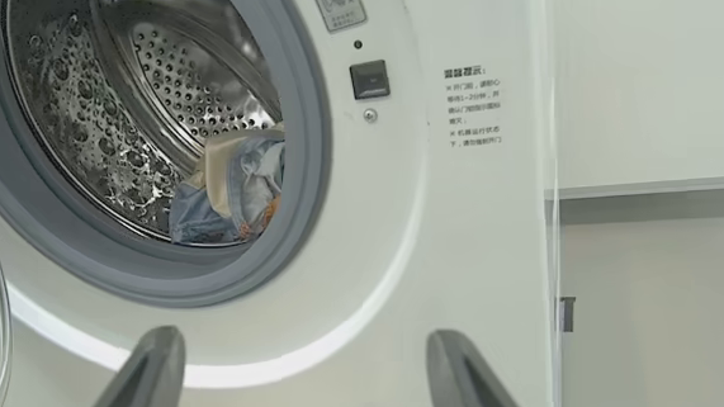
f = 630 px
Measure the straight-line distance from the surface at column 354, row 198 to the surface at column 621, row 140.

I get 0.62 metres.

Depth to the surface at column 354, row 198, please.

0.40 metres or so.

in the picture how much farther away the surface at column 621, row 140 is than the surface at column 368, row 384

Estimated 0.46 metres.

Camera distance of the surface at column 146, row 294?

That's 0.48 metres.

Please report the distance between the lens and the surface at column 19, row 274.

0.50 metres, roughly.

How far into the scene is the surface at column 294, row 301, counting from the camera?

I'd estimate 0.45 metres.

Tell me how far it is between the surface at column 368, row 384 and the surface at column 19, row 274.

Straight line: 0.31 metres.

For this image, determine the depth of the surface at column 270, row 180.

0.52 metres.

